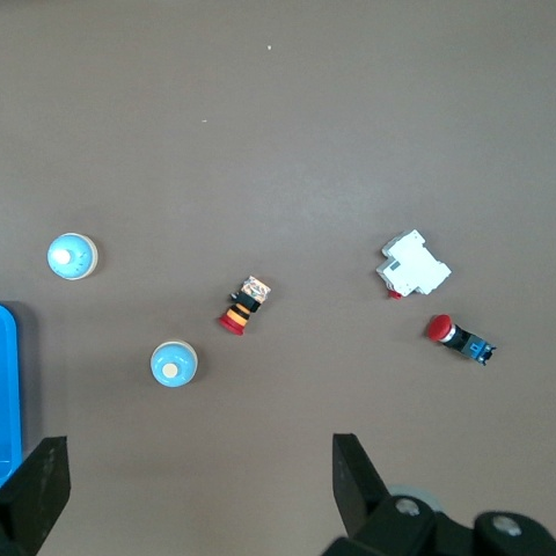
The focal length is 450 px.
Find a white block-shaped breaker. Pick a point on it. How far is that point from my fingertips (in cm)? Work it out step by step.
Where the fingertips would meet: at (200, 443), depth ≈ 16.4 cm
White block-shaped breaker: at (410, 269), depth ≈ 57.1 cm
Ahead = object depth - fingertip depth = 57.1 - 16.4 = 40.7 cm
Right of the fingertips ≈ 24.2 cm
Down from the fingertips ≈ -7.3 cm
Distance = sqrt(ahead^2 + right^2 + down^2) = sqrt(40.7^2 + 24.2^2 + (-7.3)^2) = 47.9 cm
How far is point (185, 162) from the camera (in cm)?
60.6
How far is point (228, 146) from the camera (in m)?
0.601
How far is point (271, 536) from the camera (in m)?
0.645
